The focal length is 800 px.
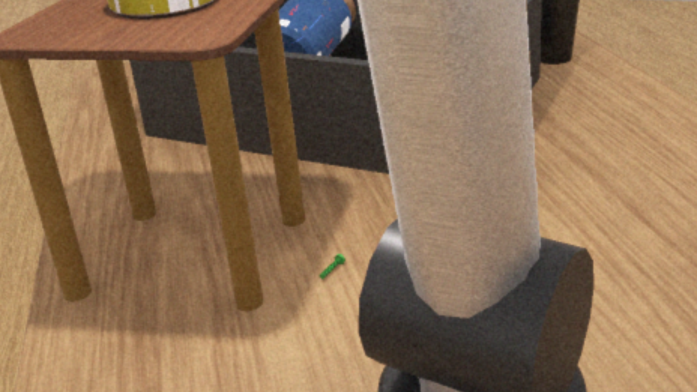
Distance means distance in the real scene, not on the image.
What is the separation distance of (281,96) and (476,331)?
33.5 centimetres

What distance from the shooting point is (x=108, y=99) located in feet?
2.424

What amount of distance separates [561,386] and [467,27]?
24.4cm

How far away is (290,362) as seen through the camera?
60.4 cm

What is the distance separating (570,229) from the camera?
71.6 centimetres

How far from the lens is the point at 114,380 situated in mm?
609

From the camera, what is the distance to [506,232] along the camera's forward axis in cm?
40.6

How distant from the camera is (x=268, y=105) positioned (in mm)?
706

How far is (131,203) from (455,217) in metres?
0.477

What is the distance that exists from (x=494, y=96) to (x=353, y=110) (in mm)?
465

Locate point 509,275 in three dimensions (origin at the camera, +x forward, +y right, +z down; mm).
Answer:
(424, 86, 42)

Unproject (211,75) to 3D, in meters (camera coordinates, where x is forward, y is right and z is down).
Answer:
(0.560, -0.095, -0.084)

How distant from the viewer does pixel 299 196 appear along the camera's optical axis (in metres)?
0.754

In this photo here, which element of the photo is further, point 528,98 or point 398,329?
point 398,329

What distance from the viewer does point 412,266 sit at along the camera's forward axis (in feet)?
1.451
